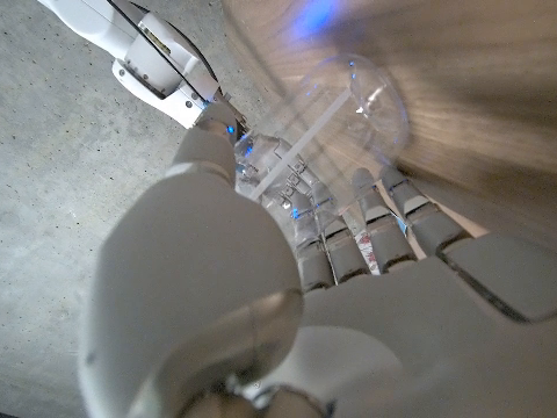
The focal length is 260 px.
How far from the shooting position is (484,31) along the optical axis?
0.190ft

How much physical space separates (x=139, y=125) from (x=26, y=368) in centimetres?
101.0

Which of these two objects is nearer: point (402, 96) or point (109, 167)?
point (402, 96)

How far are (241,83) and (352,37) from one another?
0.778 m

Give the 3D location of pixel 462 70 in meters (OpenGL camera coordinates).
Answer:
(0.053, 0.037, -0.071)

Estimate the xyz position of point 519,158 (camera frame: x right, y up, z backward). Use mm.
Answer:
(74, 14, -73)

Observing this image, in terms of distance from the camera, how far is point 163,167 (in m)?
0.885

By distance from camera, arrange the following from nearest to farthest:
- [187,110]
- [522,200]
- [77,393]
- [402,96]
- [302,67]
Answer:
[522,200] → [402,96] → [302,67] → [187,110] → [77,393]

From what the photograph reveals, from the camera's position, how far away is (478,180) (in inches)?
3.89

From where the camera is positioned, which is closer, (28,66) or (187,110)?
(187,110)

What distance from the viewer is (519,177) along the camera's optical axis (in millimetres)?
77

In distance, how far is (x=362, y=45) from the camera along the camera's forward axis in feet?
0.364

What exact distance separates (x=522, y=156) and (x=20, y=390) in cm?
167.4

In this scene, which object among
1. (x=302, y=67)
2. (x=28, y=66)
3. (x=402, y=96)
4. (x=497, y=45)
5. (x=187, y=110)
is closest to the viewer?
(x=497, y=45)

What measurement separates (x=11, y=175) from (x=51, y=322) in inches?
20.43

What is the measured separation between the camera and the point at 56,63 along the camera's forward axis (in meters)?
0.745

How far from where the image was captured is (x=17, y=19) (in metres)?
0.703

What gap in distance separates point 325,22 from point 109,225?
1005 mm

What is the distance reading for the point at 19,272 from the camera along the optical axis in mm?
942

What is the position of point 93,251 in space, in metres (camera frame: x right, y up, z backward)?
(-0.631, -0.136, -0.956)

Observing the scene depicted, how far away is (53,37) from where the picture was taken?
72.5 cm

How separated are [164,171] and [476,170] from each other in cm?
91.6

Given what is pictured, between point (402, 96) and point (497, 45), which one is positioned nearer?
point (497, 45)
